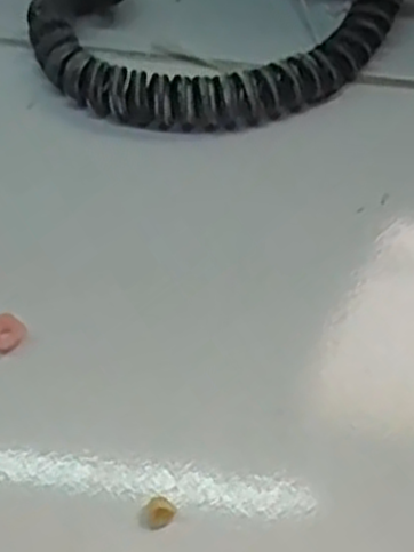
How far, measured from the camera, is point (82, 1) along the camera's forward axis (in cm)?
30.5

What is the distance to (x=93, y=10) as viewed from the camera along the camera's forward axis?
0.311 m

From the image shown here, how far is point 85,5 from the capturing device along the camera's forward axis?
30.7 cm

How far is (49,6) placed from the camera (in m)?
0.299

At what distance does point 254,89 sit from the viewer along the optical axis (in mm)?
293

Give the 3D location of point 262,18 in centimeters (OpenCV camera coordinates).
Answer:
(1.9, -9.2, 32.2)

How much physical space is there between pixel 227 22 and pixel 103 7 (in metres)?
0.045

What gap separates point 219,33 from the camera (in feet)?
1.051

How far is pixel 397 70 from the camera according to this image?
1.047 ft

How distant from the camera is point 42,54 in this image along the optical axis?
29.4 cm

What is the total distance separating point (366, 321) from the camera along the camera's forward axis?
31.84 inches

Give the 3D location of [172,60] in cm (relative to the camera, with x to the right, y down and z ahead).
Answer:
(-1.3, -7.6, 31.2)

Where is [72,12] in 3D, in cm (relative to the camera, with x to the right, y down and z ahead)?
(-4.7, -9.2, 30.5)
